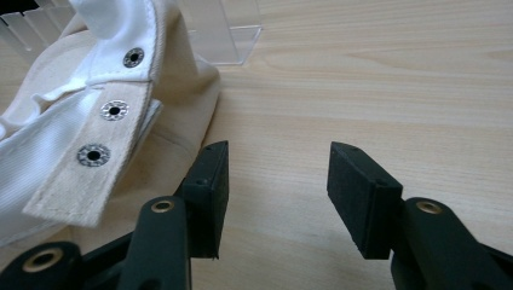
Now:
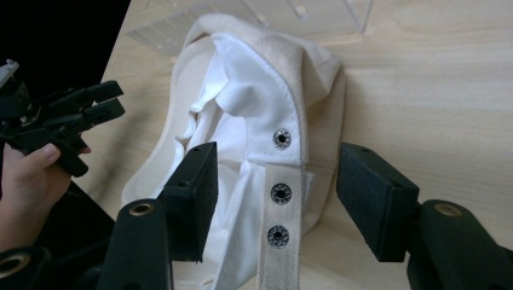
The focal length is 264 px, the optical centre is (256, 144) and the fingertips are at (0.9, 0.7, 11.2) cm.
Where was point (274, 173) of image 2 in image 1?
[113, 90]
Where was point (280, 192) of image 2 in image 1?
[113, 109]
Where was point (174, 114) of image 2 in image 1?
[21, 103]
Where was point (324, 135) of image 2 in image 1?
[188, 118]
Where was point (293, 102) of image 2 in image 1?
[154, 17]
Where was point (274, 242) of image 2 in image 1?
[85, 162]
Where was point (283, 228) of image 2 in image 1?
[105, 149]
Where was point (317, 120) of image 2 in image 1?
[184, 105]
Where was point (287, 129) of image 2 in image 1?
[142, 47]
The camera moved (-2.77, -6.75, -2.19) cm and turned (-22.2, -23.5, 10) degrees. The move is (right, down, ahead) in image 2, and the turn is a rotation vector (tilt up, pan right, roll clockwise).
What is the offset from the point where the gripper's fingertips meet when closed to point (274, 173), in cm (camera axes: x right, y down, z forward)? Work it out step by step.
Same point in image 1: (113, 90)
Lens distortion: small
With the camera's turn undone = (113, 90) rotated by (22.2, 23.5, -10) degrees = (207, 2)
Disparity in y = 2 − 173 = -171 px
Pixels from centre = 2 − 144 = -142 px
Depth = (focal length × move down − pixels from centre × move ahead) / disparity = (264 × (-6.75) − (-142) × (-2.19)) / (-171) = (-1782 − 310.98) / (-171) = -2092.98 / (-171) = 12.2 cm
Right of the camera = (x − centre x) × depth / focal length = (274 − 256) × 12.2 / 264 = 0.8 cm
Down from the camera = (y − centre y) × depth / focal length = (173 − 144) × 12.2 / 264 = 1.3 cm
Offset = (right, down, depth) − fingertips = (0.8, 1.3, 12.2) − (0.9, 0.7, 11.2) = (-0.1, 0.6, 1.0) cm
Would the fingertips close on that exact spot? maybe
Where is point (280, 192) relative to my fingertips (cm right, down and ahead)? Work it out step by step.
Same point in image 1: (113, 109)
Lens distortion: small
With the camera's turn undone = (113, 109) rotated by (22.2, 23.5, -10) degrees = (213, 22)
Disparity in y = 22 − 192 = -170 px
Pixels from centre = 22 − 144 = -122 px
Depth = (focal length × move down − pixels from centre × move ahead) / disparity = (264 × (-6.75) − (-122) × (-2.19)) / (-170) = (-1782 − 267.18) / (-170) = -2049.18 / (-170) = 12.1 cm
Right of the camera = (x − centre x) × depth / focal length = (280 − 256) × 12.1 / 264 = 1.1 cm
Down from the camera = (y − centre y) × depth / focal length = (192 − 144) × 12.1 / 264 = 2.2 cm
Offset = (right, down, depth) − fingertips = (1.1, 2.2, 12.1) − (0.9, 0.7, 11.2) = (0.2, 1.5, 0.9) cm
Would the fingertips close on that exact spot? maybe
